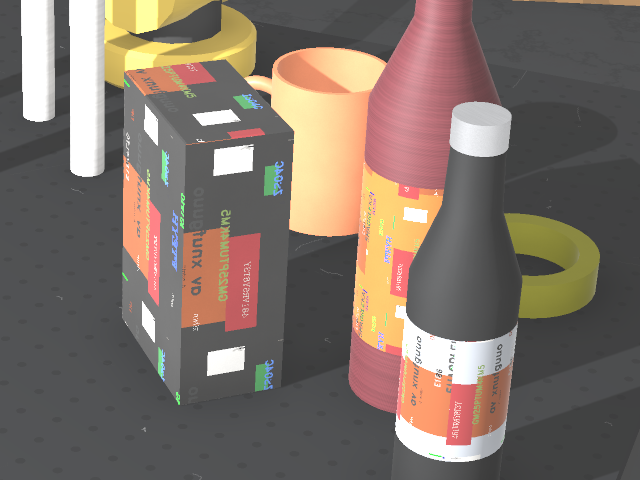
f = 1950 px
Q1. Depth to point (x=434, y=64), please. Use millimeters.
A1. The depth is 1071 millimetres.

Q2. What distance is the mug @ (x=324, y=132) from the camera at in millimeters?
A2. 1321 millimetres, roughly.

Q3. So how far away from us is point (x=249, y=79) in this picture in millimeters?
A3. It's about 1363 millimetres away.

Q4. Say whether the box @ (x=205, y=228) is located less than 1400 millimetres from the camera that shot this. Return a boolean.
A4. True

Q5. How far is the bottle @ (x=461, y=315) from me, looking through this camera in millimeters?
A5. 1006 millimetres.

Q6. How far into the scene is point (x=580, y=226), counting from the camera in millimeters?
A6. It's roughly 1392 millimetres from the lens.

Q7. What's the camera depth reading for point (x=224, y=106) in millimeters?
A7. About 1123 millimetres.

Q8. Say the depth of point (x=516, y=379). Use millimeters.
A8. I'd estimate 1203 millimetres.

